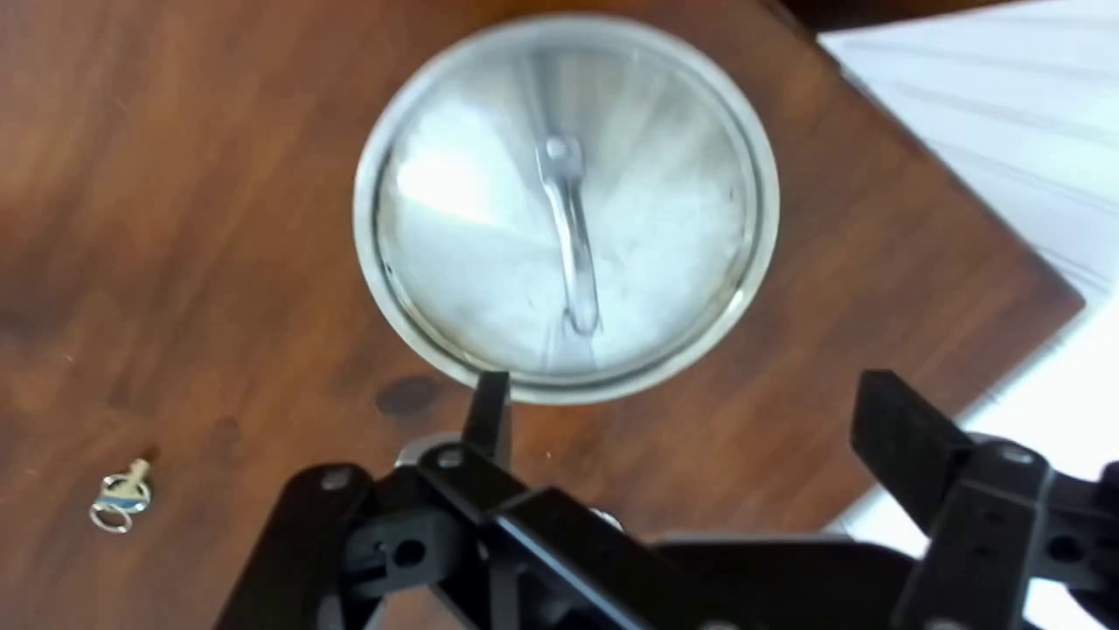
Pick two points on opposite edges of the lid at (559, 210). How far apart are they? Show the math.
Physical size ≈ 19.6 cm
Edge pixels: (355, 210), (776, 210)
Size in the image = 776 − 355 = 421 px
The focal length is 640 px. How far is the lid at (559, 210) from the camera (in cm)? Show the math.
Distance from the camera = focal length × physical size / size in the image = 640 × 19.6 / 421 = 29.8 cm
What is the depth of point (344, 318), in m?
0.336
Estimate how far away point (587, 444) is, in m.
0.410
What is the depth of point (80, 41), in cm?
25.8
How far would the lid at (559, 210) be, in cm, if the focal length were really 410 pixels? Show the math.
Distance from the camera = focal length × physical size / size in the image = 410 × 19.6 / 421 = 19.1 cm
